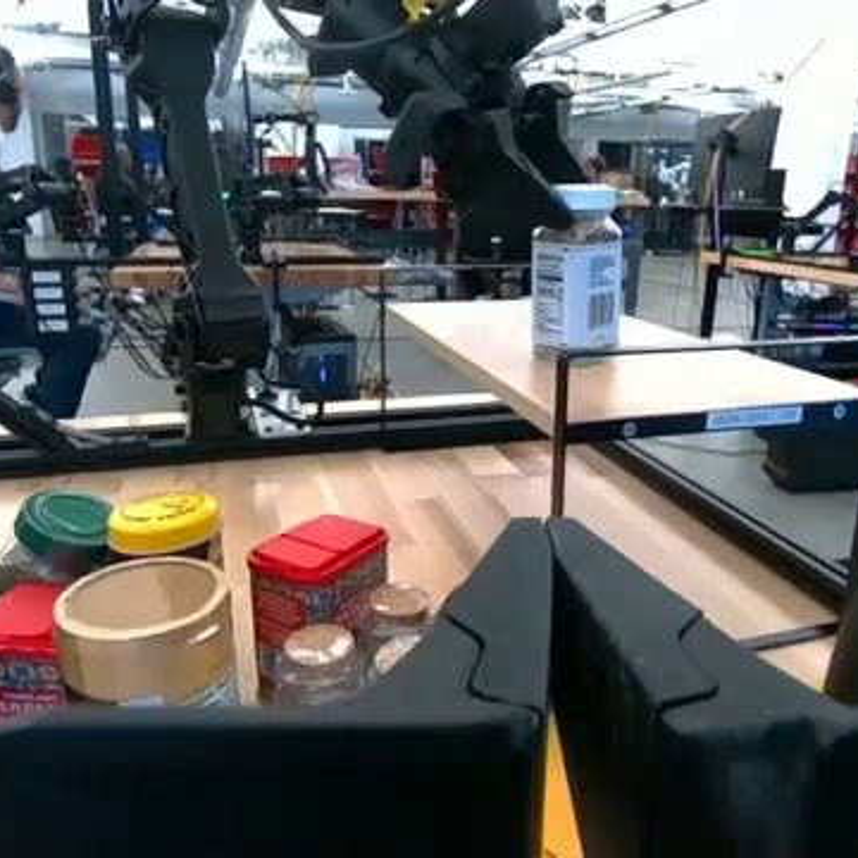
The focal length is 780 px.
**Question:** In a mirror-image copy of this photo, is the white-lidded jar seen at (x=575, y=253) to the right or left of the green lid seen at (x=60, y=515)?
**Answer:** left

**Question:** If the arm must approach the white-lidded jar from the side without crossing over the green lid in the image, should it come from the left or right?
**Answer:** right

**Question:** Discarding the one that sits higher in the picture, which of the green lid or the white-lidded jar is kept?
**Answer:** the green lid

